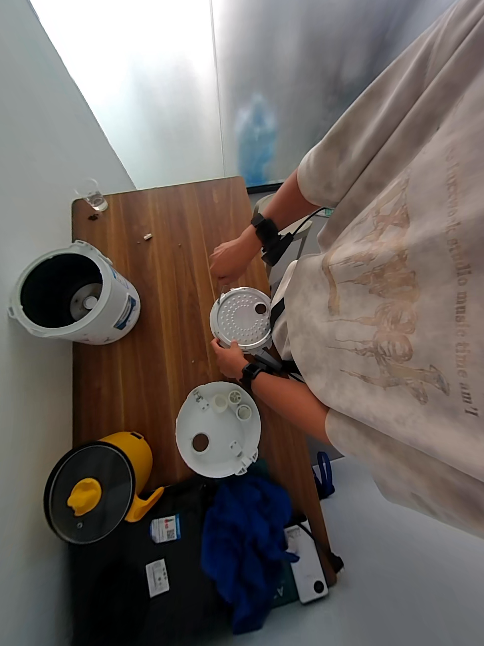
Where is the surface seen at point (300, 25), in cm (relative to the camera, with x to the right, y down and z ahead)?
(24.2, -123.3, 86.5)

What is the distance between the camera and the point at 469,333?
0.15 metres

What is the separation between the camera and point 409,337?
0.19 metres

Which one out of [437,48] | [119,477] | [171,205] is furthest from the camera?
[171,205]

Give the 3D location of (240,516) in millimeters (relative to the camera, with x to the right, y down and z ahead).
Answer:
(-3, 422, 454)

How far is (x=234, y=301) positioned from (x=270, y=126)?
4.109 feet

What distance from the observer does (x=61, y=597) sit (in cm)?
51.1

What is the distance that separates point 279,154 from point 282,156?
0.03 metres

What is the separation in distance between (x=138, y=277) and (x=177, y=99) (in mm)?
1096

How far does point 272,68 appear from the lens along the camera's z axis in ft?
3.23

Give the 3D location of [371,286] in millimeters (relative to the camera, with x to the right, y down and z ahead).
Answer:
(145, -40, 233)

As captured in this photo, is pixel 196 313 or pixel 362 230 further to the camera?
pixel 196 313

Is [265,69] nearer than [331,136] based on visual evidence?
No

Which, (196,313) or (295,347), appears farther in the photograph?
(196,313)

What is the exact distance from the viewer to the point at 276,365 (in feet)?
1.50

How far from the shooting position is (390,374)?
0.22 metres

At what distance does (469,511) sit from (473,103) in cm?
31.5

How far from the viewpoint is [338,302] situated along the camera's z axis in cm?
28.5

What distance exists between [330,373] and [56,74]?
165.0 cm

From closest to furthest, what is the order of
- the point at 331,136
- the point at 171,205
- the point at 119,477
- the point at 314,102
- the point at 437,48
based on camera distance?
the point at 437,48 < the point at 331,136 < the point at 119,477 < the point at 171,205 < the point at 314,102

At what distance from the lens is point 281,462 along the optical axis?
565mm

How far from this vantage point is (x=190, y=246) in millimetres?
682

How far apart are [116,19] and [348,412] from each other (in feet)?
4.85
